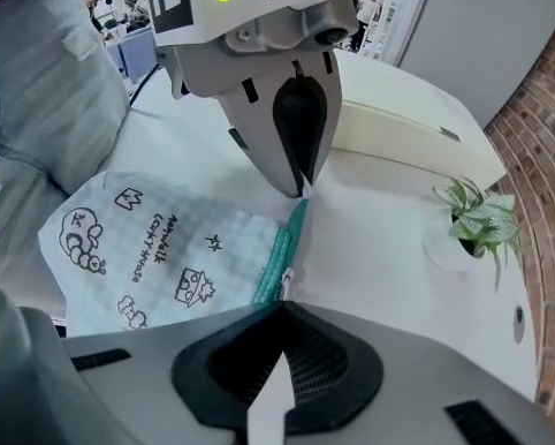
Tell me the distance from the viewpoint to the pale printed pouch at (162, 246). 0.101 meters
Between the surface at (423, 110) and the surface at (185, 255), which is nearer the lens? the surface at (185, 255)
What's the depth to the surface at (432, 160)? 0.176 meters
How much distance separates the camera from the surface at (200, 258)? 0.111 meters
Depth of the surface at (166, 115) from the viewer? 0.217 meters
What's the distance from my viewpoint to the surface at (304, 176)? 0.139 meters
